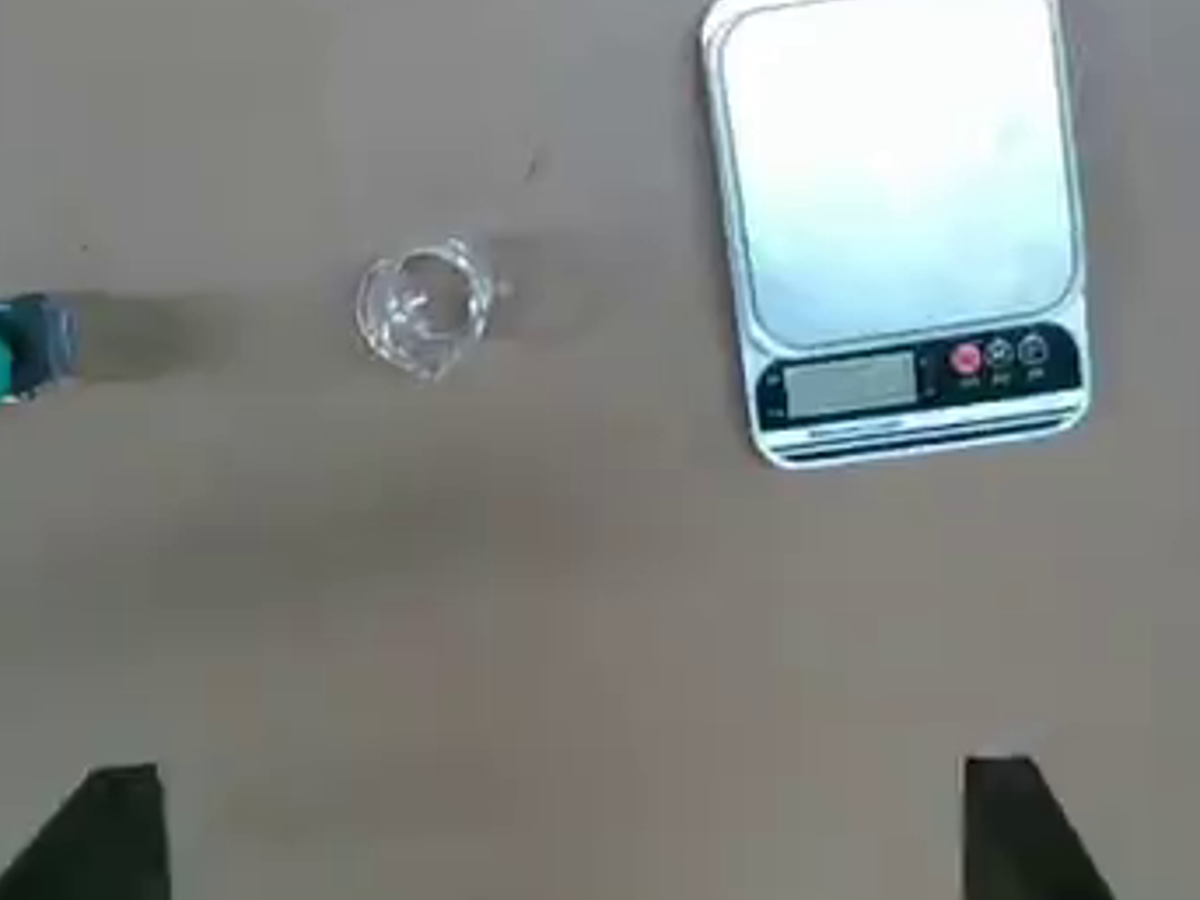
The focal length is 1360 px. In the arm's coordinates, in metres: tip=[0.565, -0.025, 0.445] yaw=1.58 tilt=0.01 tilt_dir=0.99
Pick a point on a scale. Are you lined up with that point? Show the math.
Scale: pixel (883, 103)
Where the gripper would land: (624, 295)
Error right in the picture ≈ 0.105 m
Error up in the picture ≈ 0.081 m
Picture right, in the arm's axes = (cos(yaw), sin(yaw)) = (cos(1.58), sin(1.58)) = (-0.009, 1.000)
Picture up, in the arm's axes = (-sin(yaw), cos(yaw)) = (-1.000, -0.009)
Move = error right × picture right + error up × picture up = 0.105 × (-0.009, 1.000) + 0.081 × (-1.000, -0.009) = (-0.082, 0.104) m
Goal = tip + move = (0.565, -0.025) + (-0.082, 0.104) = (0.483, 0.079) m
Length of the move = √((-0.082)² + 0.104²) = 0.132 m
Lined up (within 0.02 m)? 0.132 ≥ 0.02, so no
